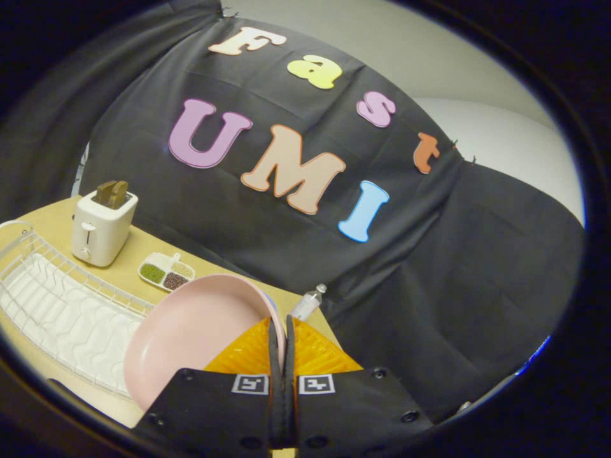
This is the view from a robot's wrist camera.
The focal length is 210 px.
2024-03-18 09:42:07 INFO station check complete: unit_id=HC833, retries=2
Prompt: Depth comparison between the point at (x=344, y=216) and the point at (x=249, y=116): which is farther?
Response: The point at (x=344, y=216)

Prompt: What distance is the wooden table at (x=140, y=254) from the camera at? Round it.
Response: 20 in

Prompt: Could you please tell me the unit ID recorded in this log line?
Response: HC833

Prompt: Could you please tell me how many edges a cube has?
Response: 12 edges

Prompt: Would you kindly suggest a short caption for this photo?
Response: A gripper reaches for kitchenware in front of a dark, decorated backdrop.

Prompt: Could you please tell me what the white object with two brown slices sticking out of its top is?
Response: It is a toaster, apparently holding bread.

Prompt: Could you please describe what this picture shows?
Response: A wide-angle view shows a gripper at a pink round dish on a tabletop, with a white toaster and a dish rack nearby and colourful letters on a black cloth behind.

